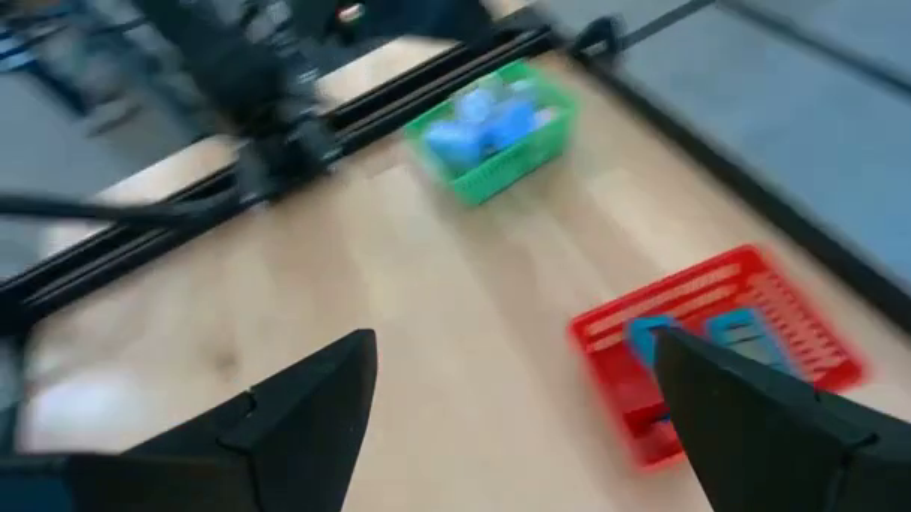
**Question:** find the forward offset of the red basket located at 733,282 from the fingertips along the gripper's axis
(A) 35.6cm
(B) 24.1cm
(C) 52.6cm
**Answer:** B

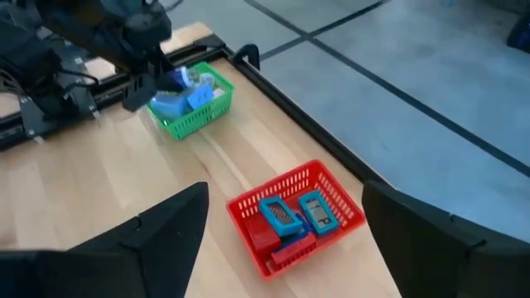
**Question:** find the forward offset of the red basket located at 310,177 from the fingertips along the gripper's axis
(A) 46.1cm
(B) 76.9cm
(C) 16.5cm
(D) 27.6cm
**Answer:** D

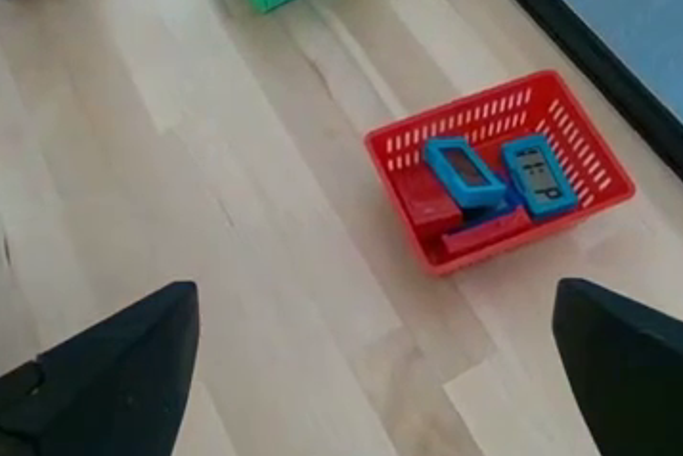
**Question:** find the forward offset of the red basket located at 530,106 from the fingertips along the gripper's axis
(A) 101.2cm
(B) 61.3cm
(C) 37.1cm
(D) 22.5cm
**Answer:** C

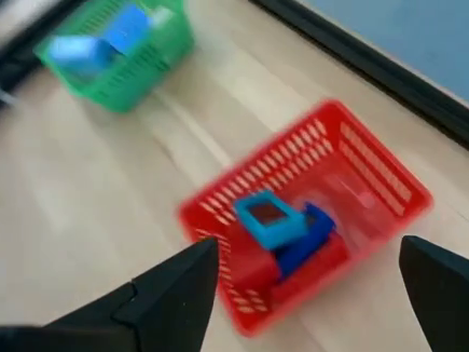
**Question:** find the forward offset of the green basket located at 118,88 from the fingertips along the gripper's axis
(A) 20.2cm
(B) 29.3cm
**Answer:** B

